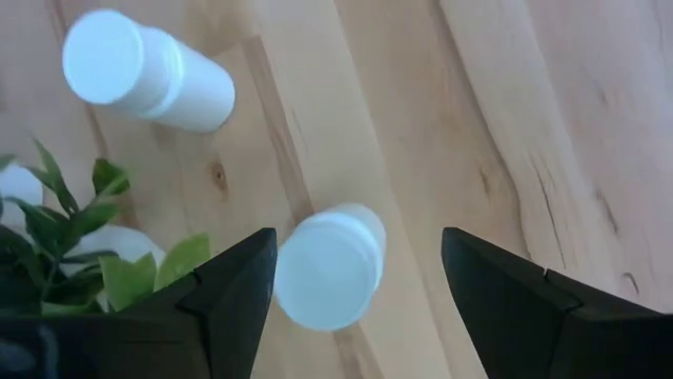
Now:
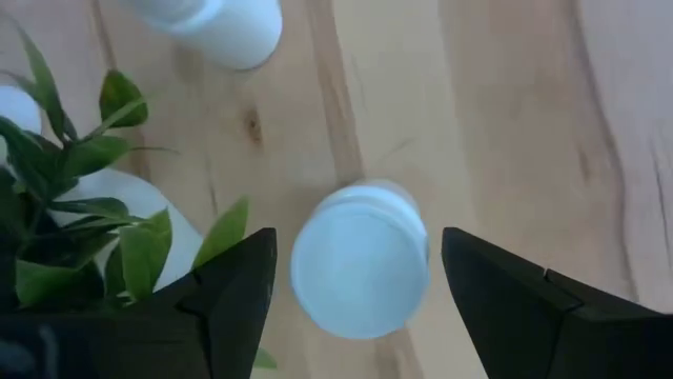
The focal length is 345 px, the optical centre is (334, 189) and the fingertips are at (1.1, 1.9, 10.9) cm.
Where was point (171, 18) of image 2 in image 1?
[145, 107]
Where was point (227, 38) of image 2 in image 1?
[191, 112]
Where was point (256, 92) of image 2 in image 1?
[219, 148]
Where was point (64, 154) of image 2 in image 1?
[70, 222]
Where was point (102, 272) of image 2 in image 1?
[105, 308]
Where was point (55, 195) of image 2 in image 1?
[64, 252]
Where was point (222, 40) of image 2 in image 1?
[187, 114]
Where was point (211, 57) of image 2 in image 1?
[181, 127]
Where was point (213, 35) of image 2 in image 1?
[179, 114]
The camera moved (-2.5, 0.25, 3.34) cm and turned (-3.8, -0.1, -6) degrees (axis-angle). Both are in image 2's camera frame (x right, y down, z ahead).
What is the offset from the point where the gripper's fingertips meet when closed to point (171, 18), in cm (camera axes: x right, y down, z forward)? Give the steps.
In image 1: (145, 107)
Lens distortion: small
With the camera's turn undone = (145, 107) rotated by (3.8, 0.1, 6) degrees = (153, 63)
Parallax in y = 63 - 18 = 45 px
Pixels from centre = 63 - 189 = -126 px
Depth = (focal length * move down - pixels from centre * move ahead) / parallax = (345 * 0.25 - (-126) * 3.34) / 45 = (86.25 - (-420.84)) / 45 = 507.09 / 45 = 11.3 cm
Right of the camera = (x - centre x) * depth / focal length = (171 - 334) * 11.3 / 345 = -5.3 cm
Down from the camera = (y - centre y) * depth / focal length = (18 - 189) * 11.3 / 345 = -5.6 cm
Offset = (right, down, depth) - fingertips = (-5.3, -5.6, 11.3) - (1.1, 1.9, 10.9) = (-6.4, -7.5, 0.4) cm
Between the fingers? no
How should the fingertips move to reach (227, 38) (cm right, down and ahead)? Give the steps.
In image 1: (191, 112)
Lens distortion: small
With the camera's turn undone = (191, 112) rotated by (3.8, 0.1, 6) degrees = (199, 73)
Parallax in y = 73 - 38 = 35 px
Pixels from centre = 73 - 189 = -116 px
Depth = (focal length * move down - pixels from centre * move ahead) / parallax = (345 * 0.25 - (-116) * 3.34) / 35 = (86.25 - (-387.44)) / 35 = 473.69 / 35 = 13.5 cm
Right of the camera = (x - centre x) * depth / focal length = (227 - 334) * 13.5 / 345 = -4.2 cm
Down from the camera = (y - centre y) * depth / focal length = (38 - 189) * 13.5 / 345 = -5.9 cm
Offset = (right, down, depth) - fingertips = (-4.2, -5.9, 13.5) - (1.1, 1.9, 10.9) = (-5.3, -7.8, 2.6) cm
Between the fingers? no
